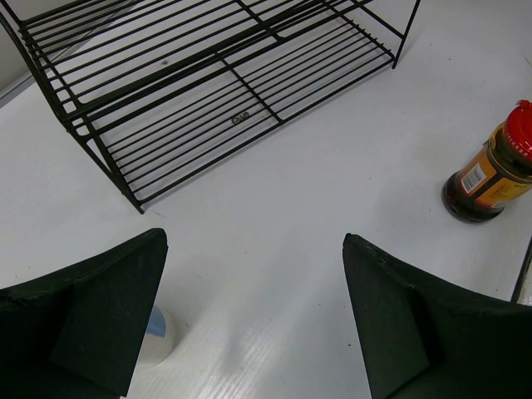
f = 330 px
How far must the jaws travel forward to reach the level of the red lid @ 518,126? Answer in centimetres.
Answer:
Something like 14.5 cm.
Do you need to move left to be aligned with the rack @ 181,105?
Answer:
yes
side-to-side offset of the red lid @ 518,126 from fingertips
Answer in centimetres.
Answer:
Close to 22.0 cm to the right.
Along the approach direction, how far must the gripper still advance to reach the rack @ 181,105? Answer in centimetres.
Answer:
About 32.1 cm along the axis.
